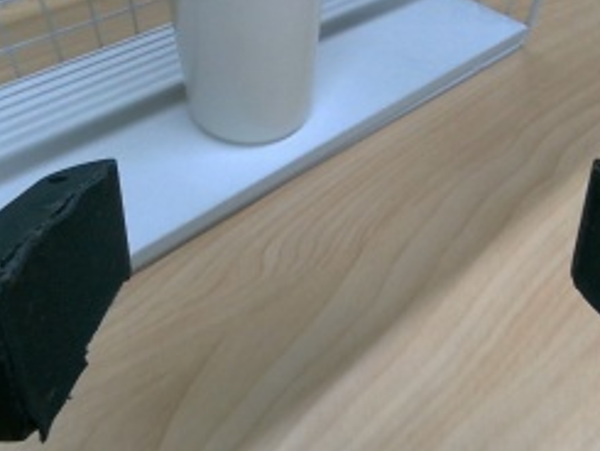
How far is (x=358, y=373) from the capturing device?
212 mm

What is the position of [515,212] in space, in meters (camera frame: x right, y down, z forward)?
(0.111, -0.007, 0.270)

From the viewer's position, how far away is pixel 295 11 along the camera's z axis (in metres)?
0.21

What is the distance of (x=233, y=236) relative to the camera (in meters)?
0.25

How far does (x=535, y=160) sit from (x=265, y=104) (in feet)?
0.52

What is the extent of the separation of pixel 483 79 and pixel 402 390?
0.23m

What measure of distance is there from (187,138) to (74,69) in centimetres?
9.6

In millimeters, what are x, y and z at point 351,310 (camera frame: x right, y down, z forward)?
(22, 36, 230)

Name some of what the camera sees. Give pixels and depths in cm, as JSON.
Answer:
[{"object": "beige cup", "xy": [246, 15], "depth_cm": 20.8}]

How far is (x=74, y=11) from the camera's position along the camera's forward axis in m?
0.39

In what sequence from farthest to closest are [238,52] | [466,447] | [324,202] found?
[324,202]
[238,52]
[466,447]

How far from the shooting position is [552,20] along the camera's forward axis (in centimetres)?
40.4

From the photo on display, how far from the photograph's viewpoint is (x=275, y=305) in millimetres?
230

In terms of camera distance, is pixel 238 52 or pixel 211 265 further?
pixel 211 265

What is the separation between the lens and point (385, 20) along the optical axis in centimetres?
35.6

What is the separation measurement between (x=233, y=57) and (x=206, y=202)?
6.6cm

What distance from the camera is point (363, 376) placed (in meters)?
0.21

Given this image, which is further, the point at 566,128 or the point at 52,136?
the point at 566,128
